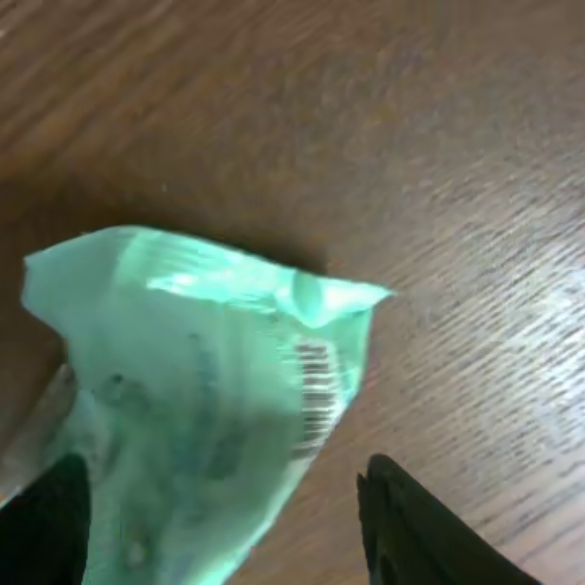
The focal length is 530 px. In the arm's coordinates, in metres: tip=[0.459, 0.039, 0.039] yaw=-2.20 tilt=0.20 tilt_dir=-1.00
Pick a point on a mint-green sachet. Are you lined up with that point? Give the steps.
Mint-green sachet: at (215, 335)
Going straight down, the gripper lands at: (211, 416)
Gap right in the image ≈ 0.001 m
Gap up in the image ≈ 0.018 m
Image right, in the arm's axes = (cos(yaw), sin(yaw)) = (cos(-2.20), sin(-2.20)) = (-0.589, -0.808)
Image up, in the arm's axes = (-sin(yaw), cos(yaw)) = (0.808, -0.589)
Move = gap right × image right + gap up × image up = 0.001 × (-0.589, -0.808) + 0.018 × (0.808, -0.589) = (0.014, -0.011) m
New position = tip + move = (0.459, 0.039) + (0.014, -0.011) = (0.473, 0.028) m
Distance to move = √(0.014² + (-0.011)²) = 0.018 m
Lined up (within 0.02 m)? 0.018 < 0.02, so yes
